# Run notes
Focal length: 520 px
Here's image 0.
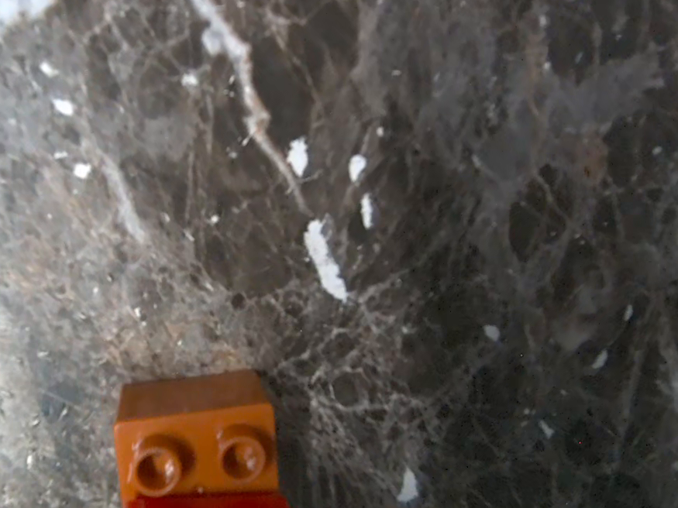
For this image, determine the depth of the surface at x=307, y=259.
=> Maybe 11.9 cm.
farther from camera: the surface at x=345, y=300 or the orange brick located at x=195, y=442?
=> I'd go with the surface at x=345, y=300.
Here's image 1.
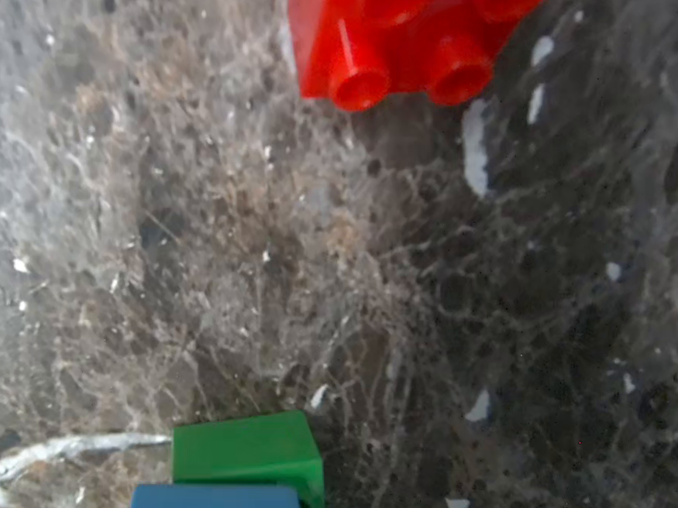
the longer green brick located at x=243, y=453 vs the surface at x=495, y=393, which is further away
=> The surface at x=495, y=393 is further.
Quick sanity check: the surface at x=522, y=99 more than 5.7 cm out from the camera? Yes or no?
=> yes
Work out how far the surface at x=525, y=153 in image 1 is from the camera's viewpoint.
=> 12.4 cm, roughly.
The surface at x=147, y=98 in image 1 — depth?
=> I'd estimate 9.8 cm.
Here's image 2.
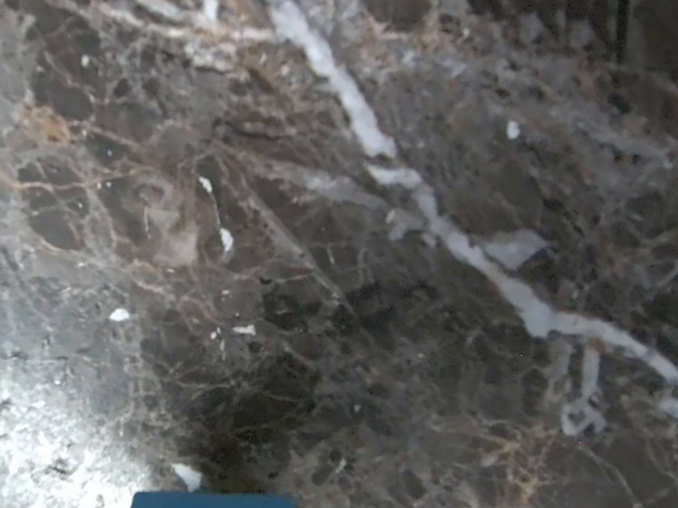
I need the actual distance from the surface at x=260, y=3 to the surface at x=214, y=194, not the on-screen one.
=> Looks like 3.8 cm.
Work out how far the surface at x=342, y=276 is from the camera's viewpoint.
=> It's about 12.4 cm away.
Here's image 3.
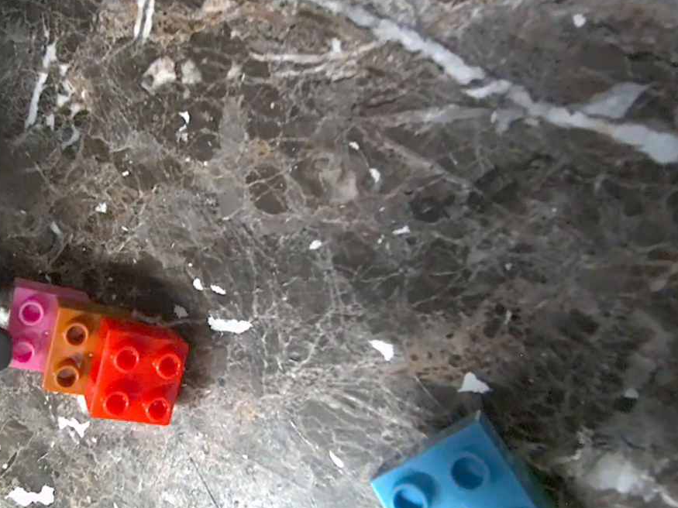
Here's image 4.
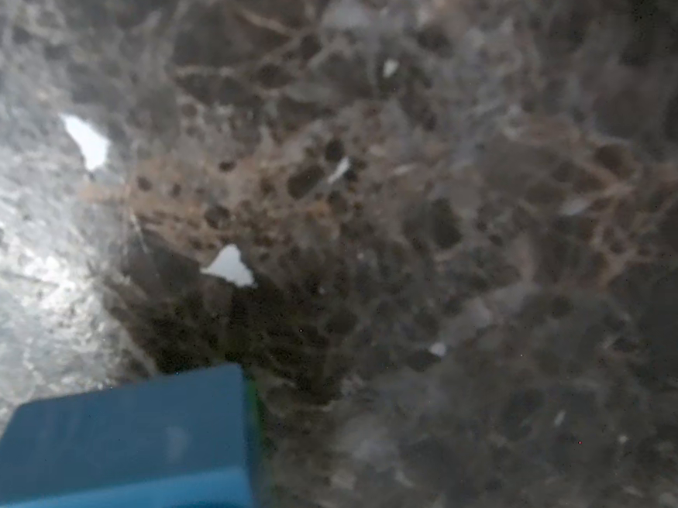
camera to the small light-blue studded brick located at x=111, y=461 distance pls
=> Approximately 5.2 cm.
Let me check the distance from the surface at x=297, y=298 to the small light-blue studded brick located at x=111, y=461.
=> Straight line: 4.2 cm.
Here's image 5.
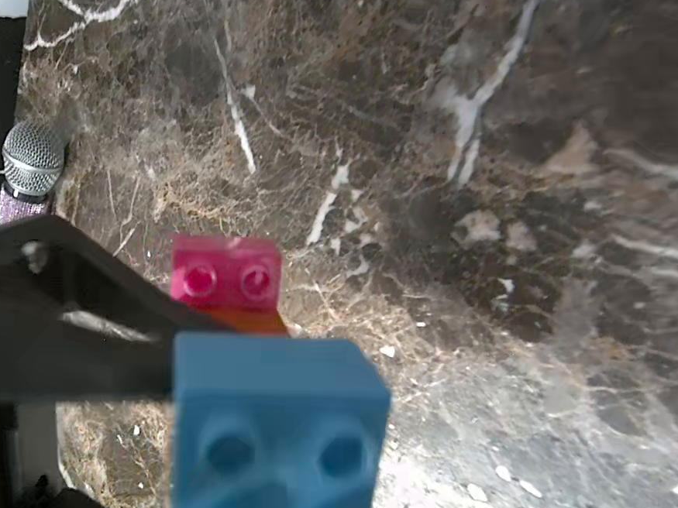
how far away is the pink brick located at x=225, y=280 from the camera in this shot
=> The depth is 13.4 cm.
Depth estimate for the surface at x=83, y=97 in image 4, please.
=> 6.9 cm or so.
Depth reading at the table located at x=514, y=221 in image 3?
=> Estimated at 17.7 cm.
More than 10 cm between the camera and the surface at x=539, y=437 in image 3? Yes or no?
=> yes
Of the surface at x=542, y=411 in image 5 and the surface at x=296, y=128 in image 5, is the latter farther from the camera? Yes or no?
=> yes
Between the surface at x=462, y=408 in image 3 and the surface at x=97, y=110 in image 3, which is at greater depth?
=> I think the surface at x=97, y=110 in image 3.
